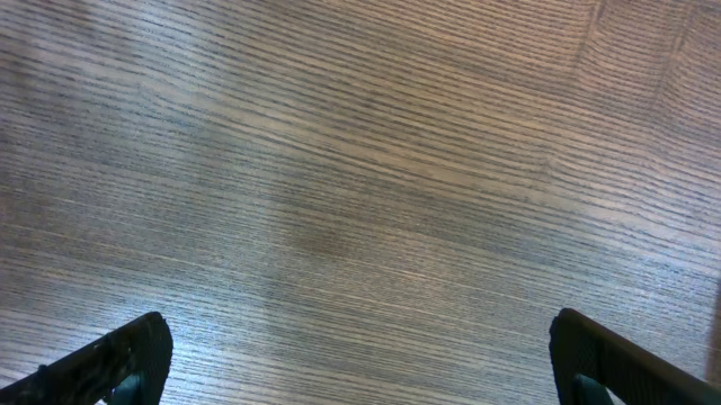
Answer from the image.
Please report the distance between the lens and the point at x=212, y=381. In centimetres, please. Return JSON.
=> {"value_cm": 15.4}
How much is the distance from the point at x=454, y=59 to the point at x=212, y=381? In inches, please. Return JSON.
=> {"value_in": 6.6}
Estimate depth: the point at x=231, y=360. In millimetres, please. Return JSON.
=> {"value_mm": 153}
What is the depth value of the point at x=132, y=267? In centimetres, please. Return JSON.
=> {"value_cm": 14.8}
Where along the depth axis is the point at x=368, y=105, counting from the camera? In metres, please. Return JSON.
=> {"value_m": 0.145}
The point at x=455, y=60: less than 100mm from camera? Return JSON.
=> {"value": false}
